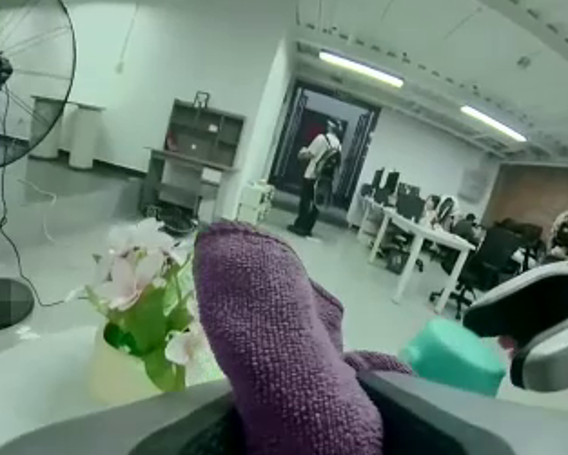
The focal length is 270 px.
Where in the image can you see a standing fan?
(4, 66)

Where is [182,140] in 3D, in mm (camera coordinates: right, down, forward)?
(-1217, -1033, 3143)

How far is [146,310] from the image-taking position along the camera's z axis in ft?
0.731

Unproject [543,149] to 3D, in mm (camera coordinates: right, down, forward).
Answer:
(4384, -1389, 3425)

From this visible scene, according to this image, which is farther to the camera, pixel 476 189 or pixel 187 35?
pixel 476 189

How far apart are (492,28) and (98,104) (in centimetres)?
460.8

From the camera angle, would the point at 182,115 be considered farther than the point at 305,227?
No

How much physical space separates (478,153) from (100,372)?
6.472 m

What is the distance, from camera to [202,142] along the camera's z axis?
3135 millimetres

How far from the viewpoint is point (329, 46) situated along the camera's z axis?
3490 mm

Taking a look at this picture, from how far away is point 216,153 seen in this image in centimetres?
315.9

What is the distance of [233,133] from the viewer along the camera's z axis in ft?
10.164

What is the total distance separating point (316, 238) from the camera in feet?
13.289

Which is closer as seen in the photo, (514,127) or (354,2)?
(354,2)

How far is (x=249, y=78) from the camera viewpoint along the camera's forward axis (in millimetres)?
3022

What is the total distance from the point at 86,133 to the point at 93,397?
3604mm

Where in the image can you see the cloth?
(276, 350)

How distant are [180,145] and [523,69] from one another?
4.146 m

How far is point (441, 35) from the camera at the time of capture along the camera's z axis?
2.439 m
